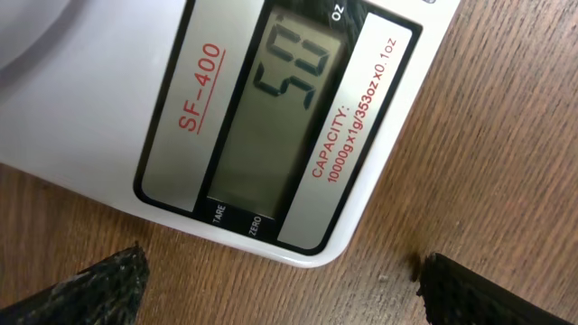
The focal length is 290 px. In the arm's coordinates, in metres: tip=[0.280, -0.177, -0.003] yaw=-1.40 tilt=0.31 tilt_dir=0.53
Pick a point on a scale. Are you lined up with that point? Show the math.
Scale: pixel (219, 126)
Where the gripper would land: (289, 256)
Error right in the picture: about -0.016 m
Error up in the picture: about 0.045 m
Picture right, in the arm's axes = (cos(yaw), sin(yaw)) = (cos(-1.40), sin(-1.40)) = (0.170, -0.985)
Picture up, in the arm's axes = (-sin(yaw), cos(yaw)) = (0.985, 0.170)
Move = error right * picture right + error up * picture up = -0.016 * (0.170, -0.985) + 0.045 * (0.985, 0.170) = (0.042, 0.023) m
New position = tip + move = (0.280, -0.177) + (0.042, 0.023) = (0.322, -0.154) m
Distance to move = sqrt(0.042^2 + 0.023^2) = 0.048 m
Lined up (within 0.02 m)? 0.048 >= 0.02, so no
